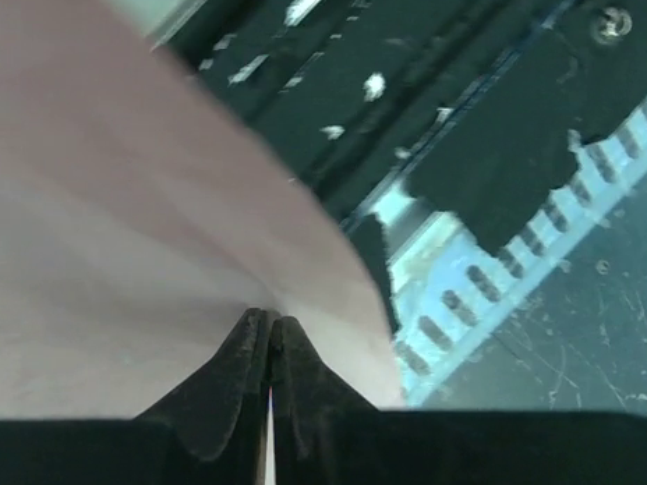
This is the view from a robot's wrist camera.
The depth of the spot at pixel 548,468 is 3 centimeters.
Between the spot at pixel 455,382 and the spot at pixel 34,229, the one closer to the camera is the spot at pixel 34,229.
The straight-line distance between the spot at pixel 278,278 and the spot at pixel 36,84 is 7 centimeters.
